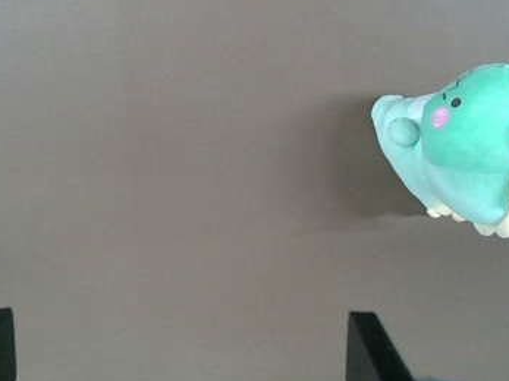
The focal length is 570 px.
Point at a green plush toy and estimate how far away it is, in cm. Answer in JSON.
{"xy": [478, 147], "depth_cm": 41.2}
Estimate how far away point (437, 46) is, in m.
0.574
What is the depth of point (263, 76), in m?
0.578
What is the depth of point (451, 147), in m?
0.428
